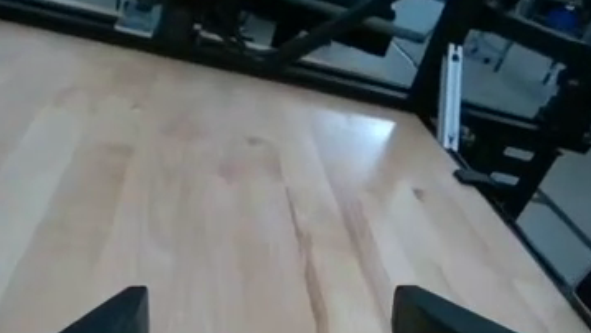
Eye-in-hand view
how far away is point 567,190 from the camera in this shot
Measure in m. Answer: 3.279 meters
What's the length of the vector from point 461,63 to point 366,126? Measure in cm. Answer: 20.3 centimeters
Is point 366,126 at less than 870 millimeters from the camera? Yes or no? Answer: yes
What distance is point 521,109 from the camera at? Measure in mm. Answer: 887 millimeters
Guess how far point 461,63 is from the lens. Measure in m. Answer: 0.806 meters
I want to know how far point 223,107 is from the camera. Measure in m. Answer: 0.612 meters
